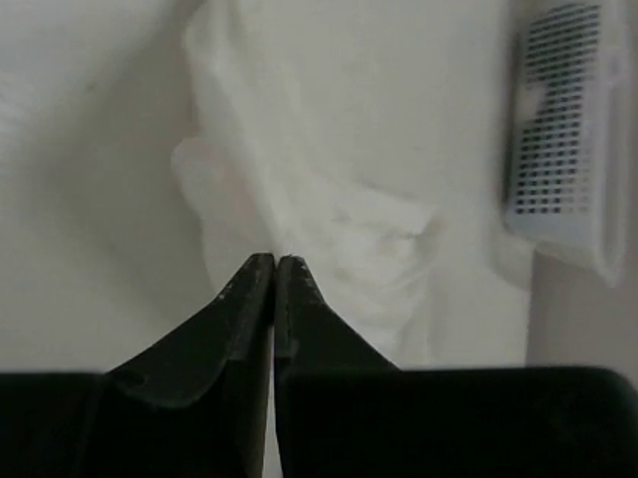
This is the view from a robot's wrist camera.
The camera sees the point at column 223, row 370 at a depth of 0.08 m.
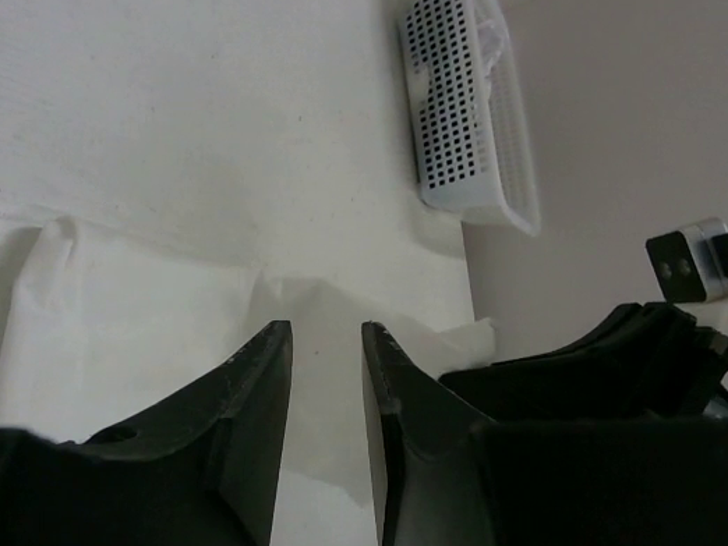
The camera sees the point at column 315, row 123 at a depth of 0.47 m.
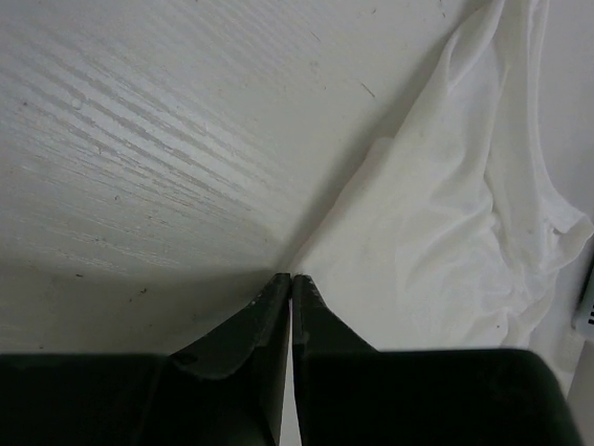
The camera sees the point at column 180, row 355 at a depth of 0.08 m.
